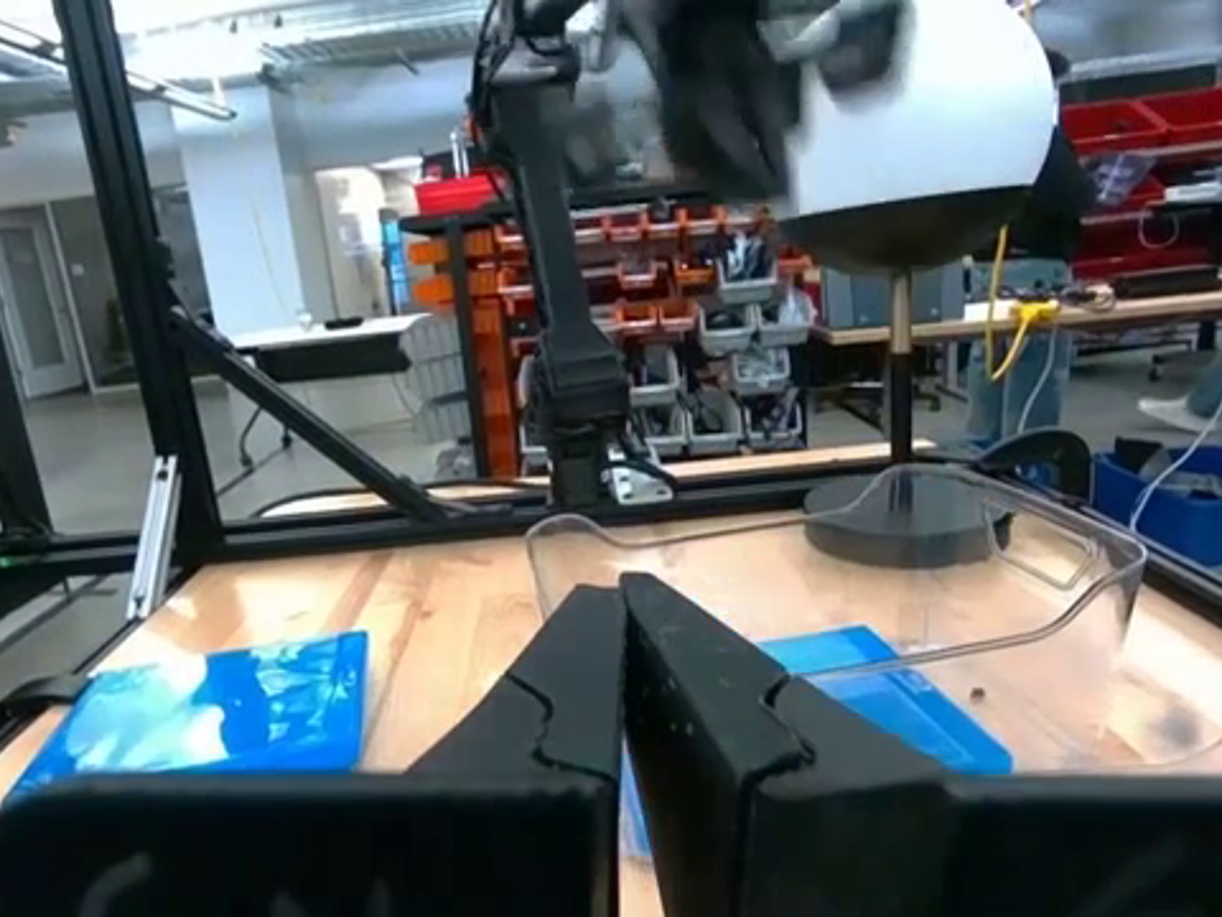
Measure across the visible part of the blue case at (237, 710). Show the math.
Physical size ≈ 17.1 cm
Opposite edges: (59, 726), (363, 700)
Apparent size = √((363 − 59)² + (726 − 700)²) = 305 px
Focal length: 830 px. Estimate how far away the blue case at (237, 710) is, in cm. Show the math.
Distance from the camera = focal length × physical size ÷ apparent size = 830 × 17.1 ÷ 305 = 46.5 cm
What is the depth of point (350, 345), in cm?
416.7
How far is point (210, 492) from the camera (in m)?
0.757
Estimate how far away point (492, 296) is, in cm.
252.7
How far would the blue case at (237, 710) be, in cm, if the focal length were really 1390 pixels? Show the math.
Distance from the camera = focal length × physical size ÷ apparent size = 1390 × 17.1 ÷ 305 = 77.9 cm
